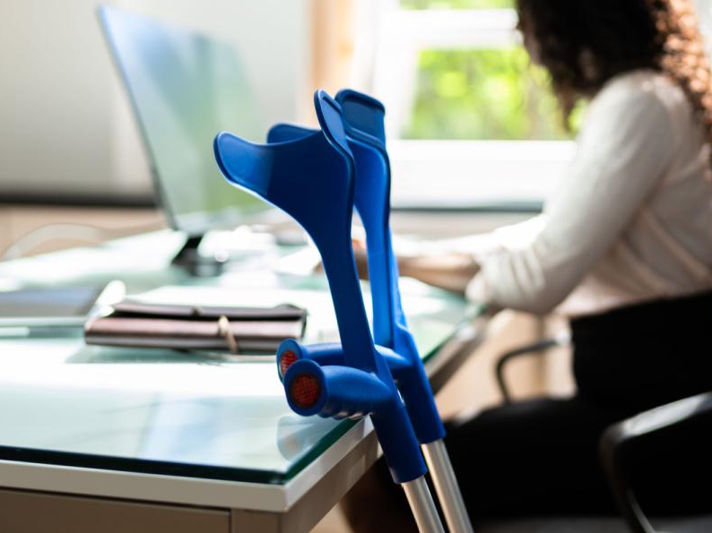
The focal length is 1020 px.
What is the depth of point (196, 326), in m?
1.026
